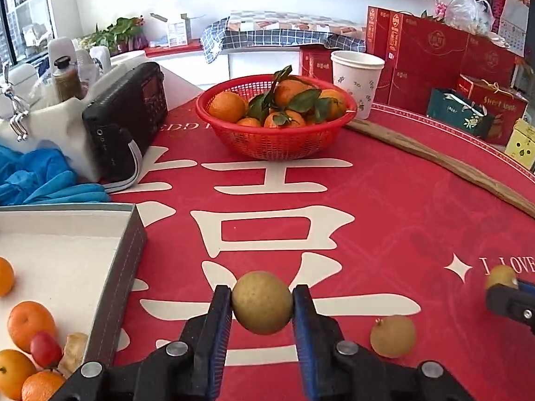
- True or false: from the camera, it is false that the round yellow-brown fruit near (x=261, y=308) is left of the black radio?
- True.
- Judging sizes from this photo as if everything were the same distance away, would you overestimate or underestimate the size of the round yellow-brown fruit near (x=261, y=308) relative to the paper cup?
- Overestimate.
- If the camera faces along -z, as in OpenGL, which would have the larger z coordinate, the black radio or the round yellow-brown fruit near (x=261, y=308)?
- The round yellow-brown fruit.
- Trading the positions of the paper cup and the black radio, which of them, the black radio or the paper cup, moves to the left?
- The paper cup.
- If this shot were displayed unmirrored, unlike a selfie preview, is the paper cup on the left or right of the round yellow-brown fruit near (x=261, y=308)?
- Right.
